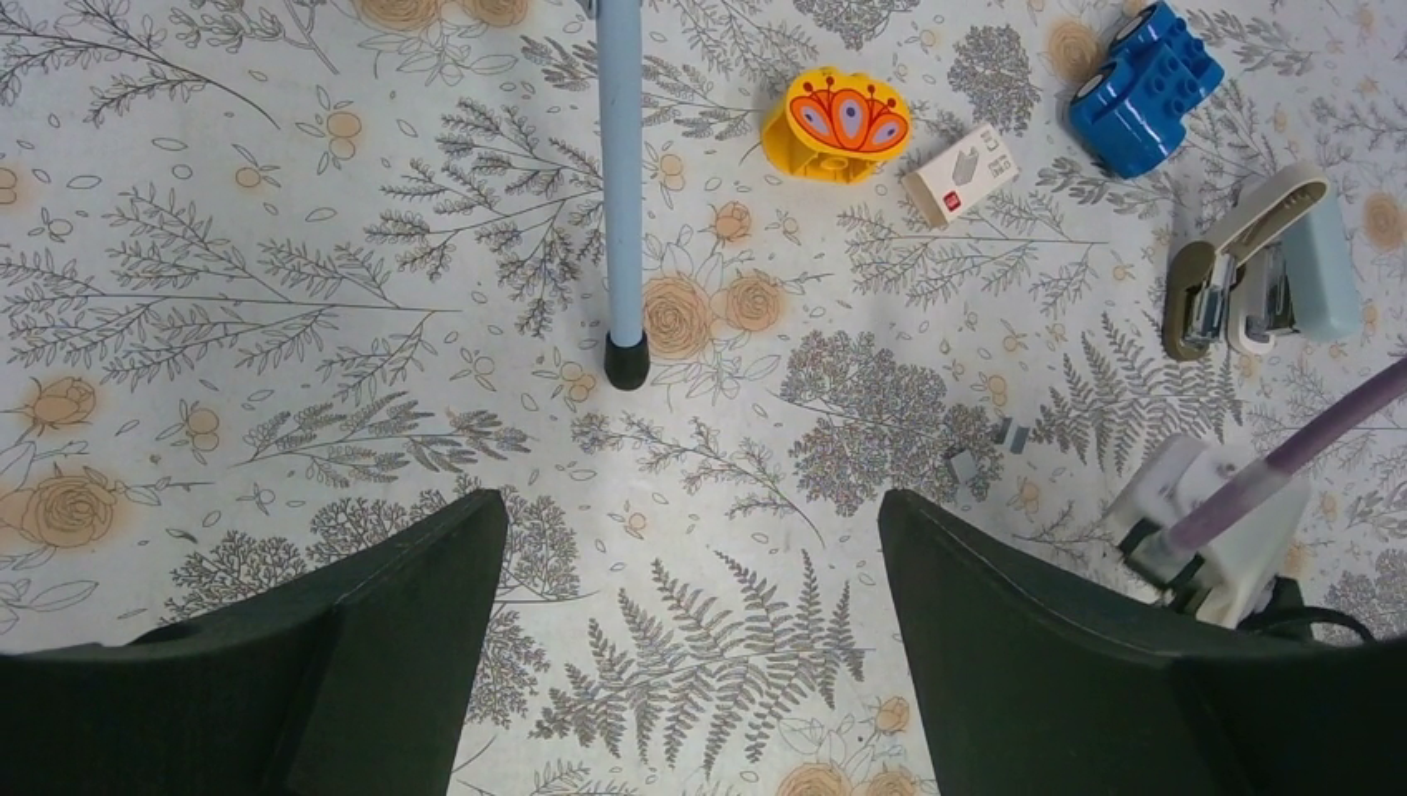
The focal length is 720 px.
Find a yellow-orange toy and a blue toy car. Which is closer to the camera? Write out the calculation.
Yellow-orange toy: at (837, 125), depth ≈ 32.2 cm
Blue toy car: at (1160, 73), depth ≈ 37.4 cm
Comparison: 32.2 < 37.4
Closer: yellow-orange toy
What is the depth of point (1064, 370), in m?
0.39
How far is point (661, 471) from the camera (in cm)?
32.3
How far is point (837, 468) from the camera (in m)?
0.35
